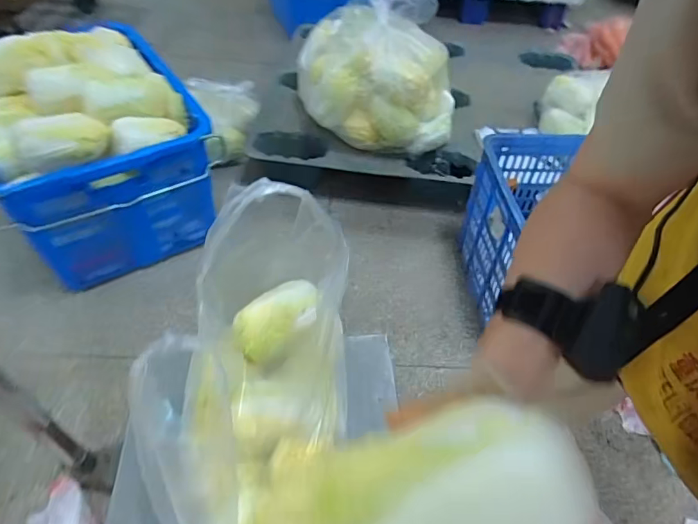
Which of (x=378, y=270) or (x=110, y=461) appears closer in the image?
(x=110, y=461)

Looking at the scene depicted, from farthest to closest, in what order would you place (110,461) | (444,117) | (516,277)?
(444,117) → (110,461) → (516,277)

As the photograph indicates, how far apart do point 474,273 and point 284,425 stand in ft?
2.43

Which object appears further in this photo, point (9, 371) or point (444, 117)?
point (444, 117)

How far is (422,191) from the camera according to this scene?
1423 millimetres

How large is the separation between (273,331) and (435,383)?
18.85 inches

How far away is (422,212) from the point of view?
146.7 cm

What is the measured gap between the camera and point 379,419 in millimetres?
883

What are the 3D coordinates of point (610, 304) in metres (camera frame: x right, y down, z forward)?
(0.192, 0.031, 0.334)

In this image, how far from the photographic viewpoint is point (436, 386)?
42.50 inches

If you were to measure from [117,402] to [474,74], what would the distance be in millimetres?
1628

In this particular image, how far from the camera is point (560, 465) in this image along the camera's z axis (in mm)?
216

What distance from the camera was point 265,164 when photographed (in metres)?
1.41

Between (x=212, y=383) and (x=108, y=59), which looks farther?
(x=108, y=59)

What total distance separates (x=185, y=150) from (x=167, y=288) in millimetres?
362

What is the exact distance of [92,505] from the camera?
2.856ft

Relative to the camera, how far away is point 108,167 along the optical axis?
3.286ft

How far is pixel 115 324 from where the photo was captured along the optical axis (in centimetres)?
116.2

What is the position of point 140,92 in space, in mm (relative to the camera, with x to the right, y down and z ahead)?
(-459, -375, 1078)

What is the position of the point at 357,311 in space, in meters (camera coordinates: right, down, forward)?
(0.023, 0.127, 1.208)

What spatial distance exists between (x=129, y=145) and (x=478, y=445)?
40.83 inches

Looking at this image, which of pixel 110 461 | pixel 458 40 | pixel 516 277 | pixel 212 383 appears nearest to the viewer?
pixel 516 277

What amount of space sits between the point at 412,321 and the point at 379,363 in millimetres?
257
